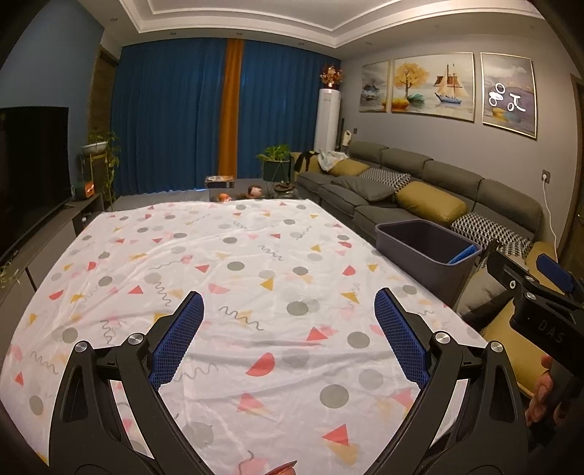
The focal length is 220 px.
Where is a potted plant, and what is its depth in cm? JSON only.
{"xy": [274, 159], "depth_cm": 151.2}
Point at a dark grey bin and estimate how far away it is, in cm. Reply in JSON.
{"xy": [422, 238], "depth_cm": 57.8}
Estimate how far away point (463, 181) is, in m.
1.45
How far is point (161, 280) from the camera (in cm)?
32.8
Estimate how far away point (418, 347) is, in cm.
6.5
